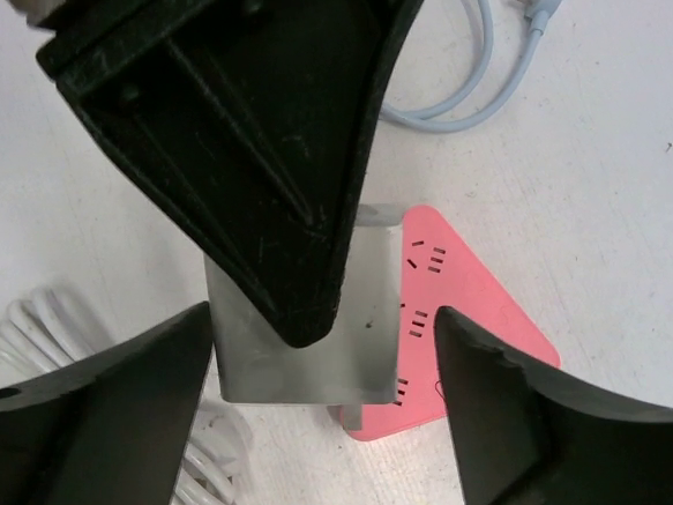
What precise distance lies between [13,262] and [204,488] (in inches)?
7.23

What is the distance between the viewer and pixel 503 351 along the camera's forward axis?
10.1 cm

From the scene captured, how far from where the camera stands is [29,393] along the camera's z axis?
0.252 ft

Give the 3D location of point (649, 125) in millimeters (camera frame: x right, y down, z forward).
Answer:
(255, -103, 364)

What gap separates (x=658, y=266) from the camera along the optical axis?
34.0 centimetres

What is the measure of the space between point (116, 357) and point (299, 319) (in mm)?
43

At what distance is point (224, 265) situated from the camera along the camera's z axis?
0.11 m

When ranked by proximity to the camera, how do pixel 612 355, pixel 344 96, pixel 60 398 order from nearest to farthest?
pixel 60 398 → pixel 344 96 → pixel 612 355

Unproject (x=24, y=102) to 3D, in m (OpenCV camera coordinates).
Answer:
(-0.208, -0.100, 0.304)

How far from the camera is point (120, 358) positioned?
9.6 cm

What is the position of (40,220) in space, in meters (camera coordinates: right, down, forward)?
(-0.189, -0.021, 0.290)

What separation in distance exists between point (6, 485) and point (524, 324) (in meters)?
0.26

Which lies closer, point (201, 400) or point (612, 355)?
point (201, 400)

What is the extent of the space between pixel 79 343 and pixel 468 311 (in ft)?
0.74

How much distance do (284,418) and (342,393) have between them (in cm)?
16.9

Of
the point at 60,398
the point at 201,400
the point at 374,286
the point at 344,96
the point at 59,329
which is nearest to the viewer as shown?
the point at 60,398

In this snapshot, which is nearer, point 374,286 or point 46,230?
point 374,286

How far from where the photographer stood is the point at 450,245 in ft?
0.93

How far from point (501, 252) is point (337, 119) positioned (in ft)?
0.85

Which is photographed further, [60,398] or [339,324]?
[339,324]

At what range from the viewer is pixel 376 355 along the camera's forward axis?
0.13 m

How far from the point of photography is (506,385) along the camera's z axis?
84 mm

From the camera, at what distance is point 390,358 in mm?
129
